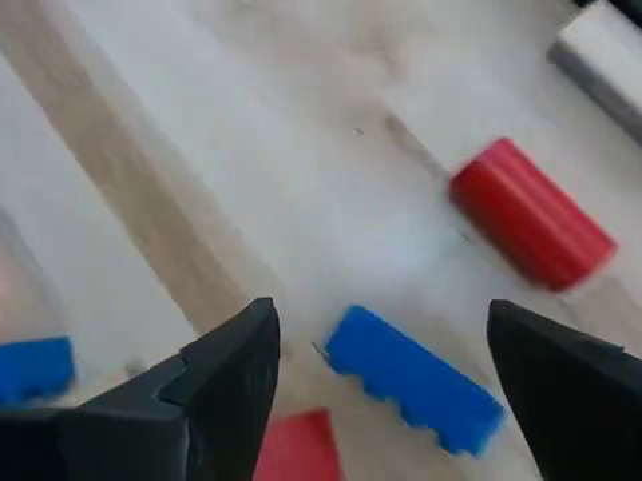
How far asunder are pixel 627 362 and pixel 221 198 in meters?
0.17

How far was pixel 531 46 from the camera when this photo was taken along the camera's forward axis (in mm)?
195

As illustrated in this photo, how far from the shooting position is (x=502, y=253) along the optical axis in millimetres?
184

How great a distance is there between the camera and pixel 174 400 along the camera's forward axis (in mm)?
61

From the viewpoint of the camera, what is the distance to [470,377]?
0.18 meters

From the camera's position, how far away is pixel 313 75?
0.691 feet

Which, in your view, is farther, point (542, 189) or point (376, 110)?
point (376, 110)

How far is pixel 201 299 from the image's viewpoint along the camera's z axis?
202 millimetres

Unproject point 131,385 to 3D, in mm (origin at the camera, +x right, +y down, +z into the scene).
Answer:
(-28, 22, 67)

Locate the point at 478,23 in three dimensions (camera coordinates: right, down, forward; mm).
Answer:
(74, -103, 201)

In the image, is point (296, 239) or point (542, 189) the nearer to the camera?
point (542, 189)

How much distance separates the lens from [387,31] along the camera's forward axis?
0.21 m

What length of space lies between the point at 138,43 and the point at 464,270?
19.8 centimetres

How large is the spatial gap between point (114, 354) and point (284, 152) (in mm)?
121

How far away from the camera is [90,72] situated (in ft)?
0.76

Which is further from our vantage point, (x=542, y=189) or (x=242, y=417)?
(x=542, y=189)

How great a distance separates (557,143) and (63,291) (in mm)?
238
